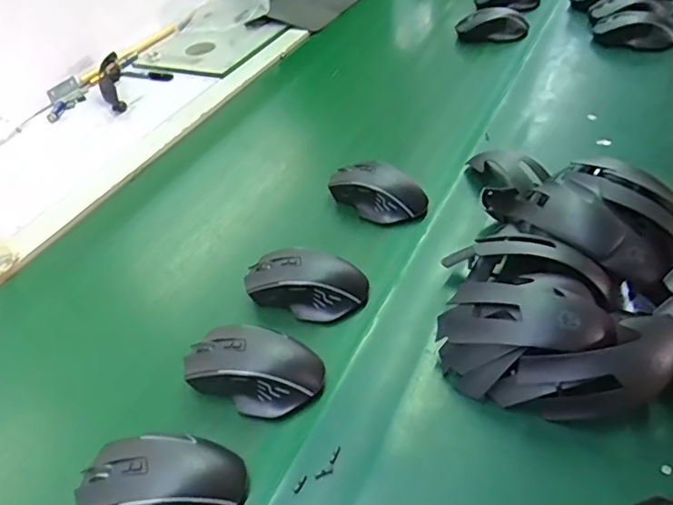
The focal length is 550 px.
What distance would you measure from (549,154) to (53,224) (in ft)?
2.076

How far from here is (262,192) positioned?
679 millimetres

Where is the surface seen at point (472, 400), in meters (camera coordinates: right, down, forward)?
(0.105, 0.114, 0.425)

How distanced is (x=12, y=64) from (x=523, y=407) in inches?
35.10

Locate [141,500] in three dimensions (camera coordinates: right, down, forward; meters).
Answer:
(-0.129, 0.165, 0.365)

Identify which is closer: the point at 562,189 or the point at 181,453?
the point at 181,453

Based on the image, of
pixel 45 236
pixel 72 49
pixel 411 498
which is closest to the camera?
pixel 411 498

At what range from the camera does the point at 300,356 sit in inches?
17.63

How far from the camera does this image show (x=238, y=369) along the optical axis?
43.2 cm

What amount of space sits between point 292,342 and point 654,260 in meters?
0.306

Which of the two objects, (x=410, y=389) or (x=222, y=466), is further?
(x=410, y=389)

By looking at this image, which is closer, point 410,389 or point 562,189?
point 410,389

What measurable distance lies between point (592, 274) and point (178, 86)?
71.9cm

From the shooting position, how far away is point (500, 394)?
1.363 ft

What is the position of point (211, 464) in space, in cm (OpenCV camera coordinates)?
(-8.8, 14.9, 38.6)

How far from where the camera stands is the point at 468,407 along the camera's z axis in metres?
0.422

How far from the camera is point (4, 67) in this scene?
855mm

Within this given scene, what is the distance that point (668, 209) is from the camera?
46.2 cm

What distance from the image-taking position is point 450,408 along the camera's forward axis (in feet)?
1.394

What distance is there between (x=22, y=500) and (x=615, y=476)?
63.7 centimetres

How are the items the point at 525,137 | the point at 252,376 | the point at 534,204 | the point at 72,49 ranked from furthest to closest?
1. the point at 72,49
2. the point at 525,137
3. the point at 534,204
4. the point at 252,376

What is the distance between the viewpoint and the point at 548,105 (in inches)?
27.78

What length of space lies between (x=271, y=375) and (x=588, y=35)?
2.492 ft
